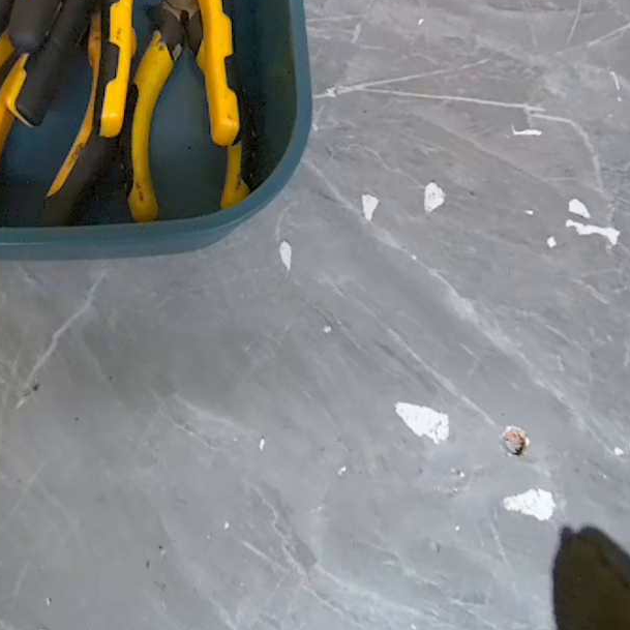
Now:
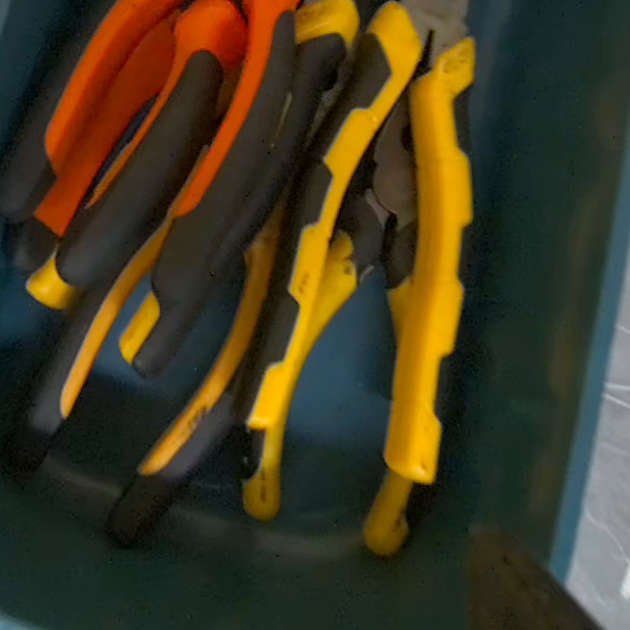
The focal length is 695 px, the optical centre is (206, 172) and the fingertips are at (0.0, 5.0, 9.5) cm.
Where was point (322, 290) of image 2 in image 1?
[146, 62]
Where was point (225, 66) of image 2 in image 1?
out of view
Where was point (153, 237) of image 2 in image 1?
[10, 23]
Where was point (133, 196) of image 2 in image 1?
out of view
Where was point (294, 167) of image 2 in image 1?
out of view
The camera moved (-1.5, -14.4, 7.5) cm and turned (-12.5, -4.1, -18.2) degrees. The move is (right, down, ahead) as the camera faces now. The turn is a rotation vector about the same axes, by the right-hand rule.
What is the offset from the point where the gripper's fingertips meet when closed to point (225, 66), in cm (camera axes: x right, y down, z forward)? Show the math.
In image 1: out of view, so can't triangulate
Estimated depth ≈ 19.6 cm
Right of the camera ≈ 0.5 cm
Down from the camera ≈ -2.8 cm
Offset = (right, down, depth) − fingertips = (0.5, -2.8, 19.6) − (0.0, 5.0, 9.5) = (0.5, -7.8, 10.1) cm
If I closed now, would that point be between the fingertips? no
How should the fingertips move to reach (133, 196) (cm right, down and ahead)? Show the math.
In image 1: out of view, so can't triangulate
Estimated depth ≈ 17.5 cm
Right of the camera = (x − centre x) × depth ÷ focal length = (133 − 206) × 17.5 ÷ 695 = -1.8 cm
Down from the camera = (y − centre y) × depth ÷ focal length = (196 − 172) × 17.5 ÷ 695 = 0.6 cm
Offset = (right, down, depth) − fingertips = (-1.8, 0.6, 17.5) − (0.0, 5.0, 9.5) = (-1.8, -4.4, 8.0) cm
If I closed now, would that point be between the fingertips? no
